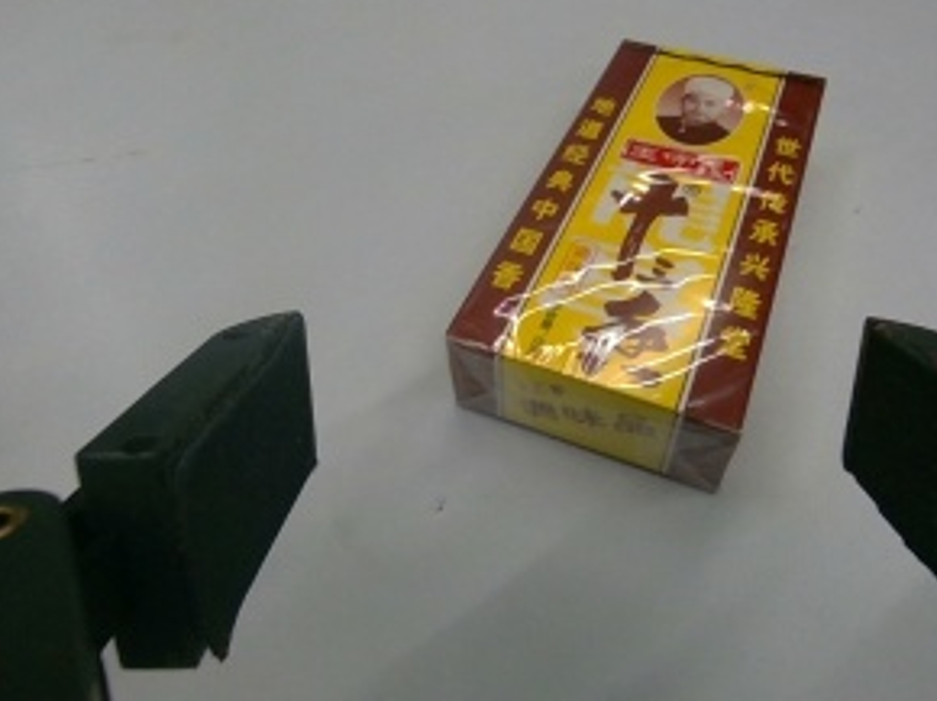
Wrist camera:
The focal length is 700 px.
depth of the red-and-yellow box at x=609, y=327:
13.6 cm.
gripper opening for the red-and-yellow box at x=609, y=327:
5.5 cm.
